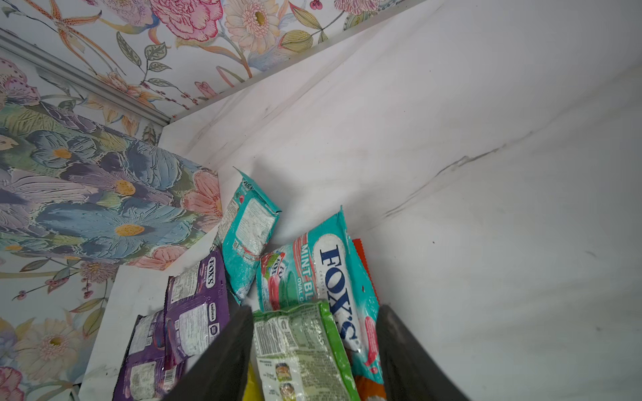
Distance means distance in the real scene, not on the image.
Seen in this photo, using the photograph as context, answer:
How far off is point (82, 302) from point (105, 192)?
56.3cm

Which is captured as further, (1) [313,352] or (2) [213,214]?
(2) [213,214]

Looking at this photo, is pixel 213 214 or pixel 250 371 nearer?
pixel 250 371

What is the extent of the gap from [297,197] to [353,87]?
0.557 ft

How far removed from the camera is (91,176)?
0.28 m

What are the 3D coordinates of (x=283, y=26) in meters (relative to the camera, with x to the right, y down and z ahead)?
(-0.053, -0.282, 0.414)

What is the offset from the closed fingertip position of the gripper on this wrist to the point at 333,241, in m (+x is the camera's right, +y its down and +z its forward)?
(0.022, -0.003, 0.128)

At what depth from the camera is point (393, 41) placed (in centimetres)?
30.3

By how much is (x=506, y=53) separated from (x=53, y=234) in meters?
0.55

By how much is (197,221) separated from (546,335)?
441 mm

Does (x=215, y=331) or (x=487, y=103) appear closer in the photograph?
(x=487, y=103)

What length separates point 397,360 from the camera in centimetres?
7.3

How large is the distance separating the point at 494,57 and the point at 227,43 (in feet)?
1.52

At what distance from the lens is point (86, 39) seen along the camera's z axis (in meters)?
0.51

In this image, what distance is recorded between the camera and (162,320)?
397 mm

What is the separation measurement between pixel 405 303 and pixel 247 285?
0.658ft

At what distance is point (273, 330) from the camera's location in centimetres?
22.5

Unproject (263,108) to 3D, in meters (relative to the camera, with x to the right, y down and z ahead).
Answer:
(-0.096, -0.149, 0.439)

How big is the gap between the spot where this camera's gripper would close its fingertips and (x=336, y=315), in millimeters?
121

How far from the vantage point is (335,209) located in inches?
11.12

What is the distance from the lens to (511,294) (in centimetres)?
17.2

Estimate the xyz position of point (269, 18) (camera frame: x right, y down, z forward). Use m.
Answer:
(-0.078, -0.291, 0.406)

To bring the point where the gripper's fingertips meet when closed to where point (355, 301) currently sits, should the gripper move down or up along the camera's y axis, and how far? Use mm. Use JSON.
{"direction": "down", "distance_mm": 44}

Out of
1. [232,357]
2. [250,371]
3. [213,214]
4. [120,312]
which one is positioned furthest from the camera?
[120,312]

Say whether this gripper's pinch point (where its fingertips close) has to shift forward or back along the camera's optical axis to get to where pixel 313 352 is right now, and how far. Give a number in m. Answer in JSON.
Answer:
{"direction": "forward", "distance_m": 0.104}

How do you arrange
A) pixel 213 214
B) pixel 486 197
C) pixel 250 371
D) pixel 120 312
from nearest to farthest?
1. pixel 486 197
2. pixel 250 371
3. pixel 213 214
4. pixel 120 312

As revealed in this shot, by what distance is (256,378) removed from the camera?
275mm
